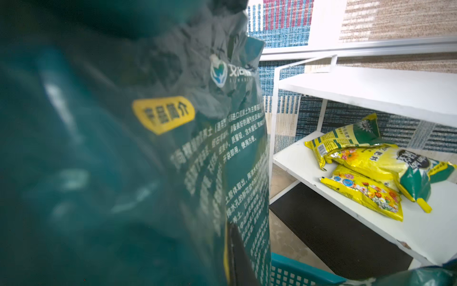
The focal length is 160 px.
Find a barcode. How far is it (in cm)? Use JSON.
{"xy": [321, 148], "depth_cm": 36.3}
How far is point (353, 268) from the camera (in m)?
0.347
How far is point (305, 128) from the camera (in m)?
0.602
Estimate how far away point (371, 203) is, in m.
0.259
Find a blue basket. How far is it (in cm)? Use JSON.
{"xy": [291, 273], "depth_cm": 28.0}
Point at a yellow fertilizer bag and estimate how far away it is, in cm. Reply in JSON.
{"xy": [367, 192], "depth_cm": 26.7}
